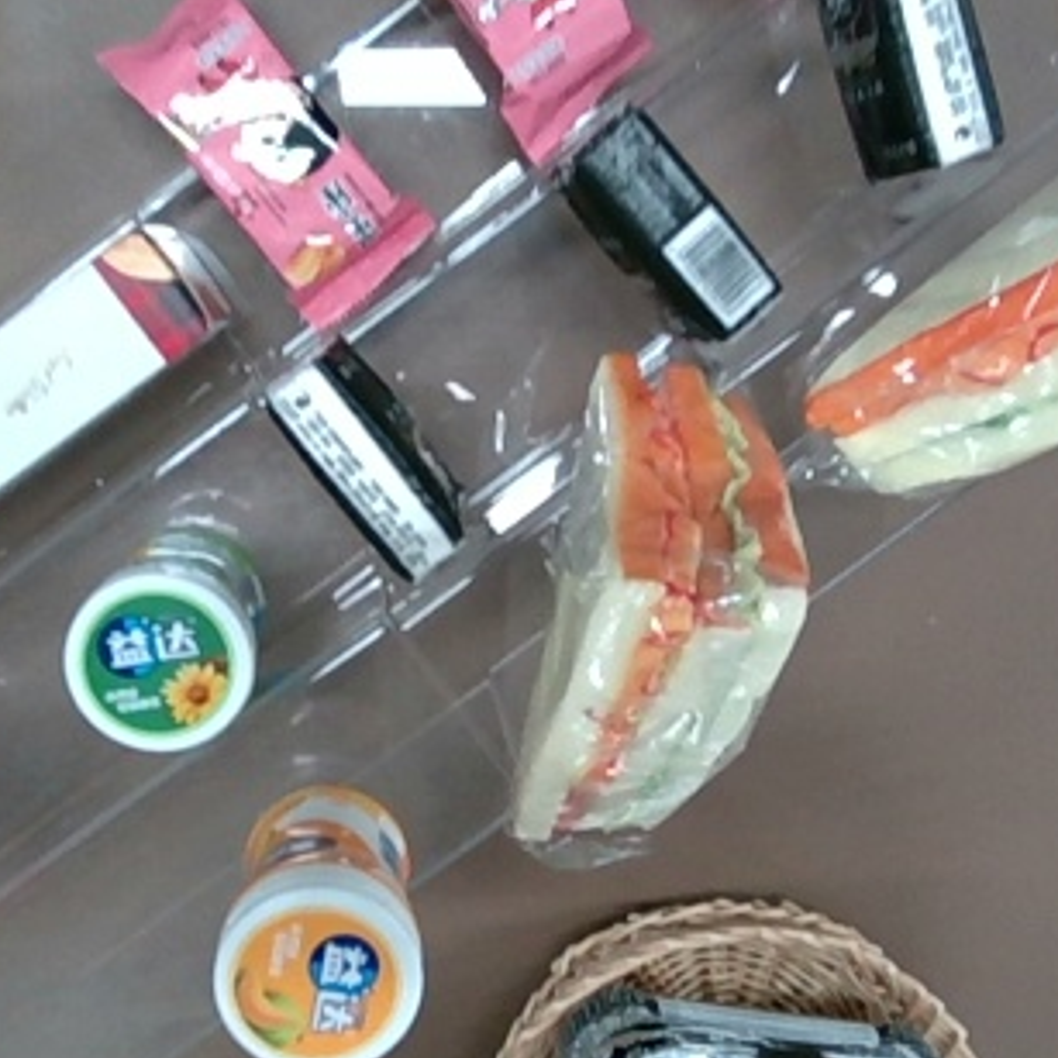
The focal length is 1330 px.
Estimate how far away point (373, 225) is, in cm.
47.0
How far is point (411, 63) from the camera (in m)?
0.514
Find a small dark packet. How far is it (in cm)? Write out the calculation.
Pixel: (635, 191)
Edge pixels: (593, 140), (743, 328)
Apparent span = √((743 − 593)² + (328 − 140)²) = 241 px
Real span ≈ 7.2 cm
Distance from the camera = focal length × real span / apparent span = 1330 × 7.2 / 241 = 39.7 cm
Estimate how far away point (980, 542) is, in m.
0.570
